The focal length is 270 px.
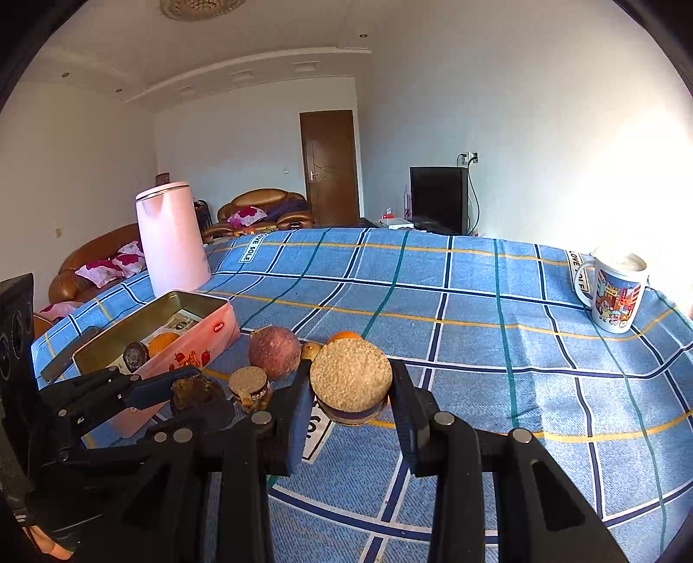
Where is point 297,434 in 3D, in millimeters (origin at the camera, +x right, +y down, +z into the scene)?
(-17, 44, 76)

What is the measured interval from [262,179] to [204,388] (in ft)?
14.430

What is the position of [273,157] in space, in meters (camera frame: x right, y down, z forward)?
(-1.231, -2.262, 3.736)

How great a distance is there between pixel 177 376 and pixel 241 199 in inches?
157.74

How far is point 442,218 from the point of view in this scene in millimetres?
1697

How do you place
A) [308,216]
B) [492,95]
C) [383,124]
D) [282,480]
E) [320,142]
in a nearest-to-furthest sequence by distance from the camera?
[282,480], [492,95], [383,124], [308,216], [320,142]

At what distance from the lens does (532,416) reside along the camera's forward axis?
0.516ft

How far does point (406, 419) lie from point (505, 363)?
194mm

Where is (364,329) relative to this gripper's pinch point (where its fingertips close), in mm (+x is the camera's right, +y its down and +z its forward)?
(16, -1, 171)

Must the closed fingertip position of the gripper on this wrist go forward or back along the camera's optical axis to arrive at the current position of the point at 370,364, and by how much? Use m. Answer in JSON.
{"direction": "back", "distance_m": 0.023}

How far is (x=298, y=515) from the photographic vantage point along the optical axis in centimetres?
11.9

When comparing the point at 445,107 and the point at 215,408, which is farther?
the point at 445,107

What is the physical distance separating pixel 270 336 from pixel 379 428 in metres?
0.116

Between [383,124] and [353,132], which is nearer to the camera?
[383,124]

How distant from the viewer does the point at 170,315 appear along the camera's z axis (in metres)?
0.344

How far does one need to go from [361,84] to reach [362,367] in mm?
4533

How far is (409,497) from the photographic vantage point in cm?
12.7

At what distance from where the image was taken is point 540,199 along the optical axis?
99.6cm

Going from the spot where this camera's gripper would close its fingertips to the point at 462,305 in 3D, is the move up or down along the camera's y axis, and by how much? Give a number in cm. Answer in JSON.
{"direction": "up", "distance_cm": 2.7}

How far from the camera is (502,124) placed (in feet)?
3.498

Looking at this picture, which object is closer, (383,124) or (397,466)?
(397,466)

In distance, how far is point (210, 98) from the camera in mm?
3009

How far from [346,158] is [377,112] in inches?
49.42

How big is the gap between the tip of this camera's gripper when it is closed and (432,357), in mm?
144

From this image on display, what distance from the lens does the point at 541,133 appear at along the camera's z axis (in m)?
0.837

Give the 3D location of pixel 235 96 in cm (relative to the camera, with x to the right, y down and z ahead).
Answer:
(-186.5, -329.5, 311.9)

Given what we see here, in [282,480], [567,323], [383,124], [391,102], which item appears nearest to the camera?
[282,480]
